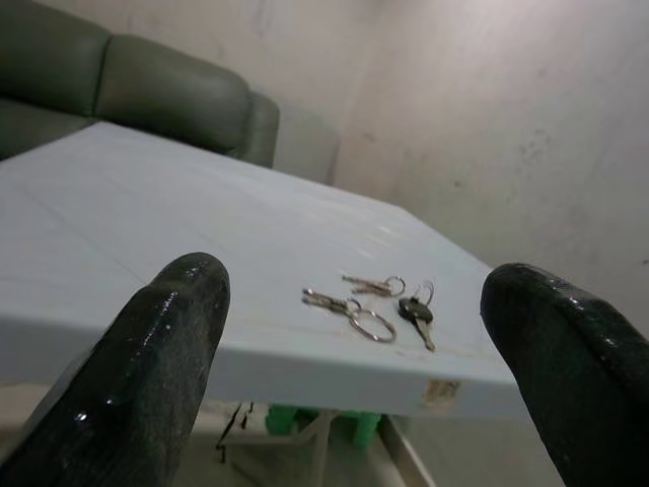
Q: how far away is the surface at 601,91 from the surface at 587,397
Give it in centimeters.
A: 105.8
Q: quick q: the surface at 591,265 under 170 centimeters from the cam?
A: yes
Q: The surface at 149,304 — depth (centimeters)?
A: 7.2
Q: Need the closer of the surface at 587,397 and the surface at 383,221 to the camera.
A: surface at 587,397
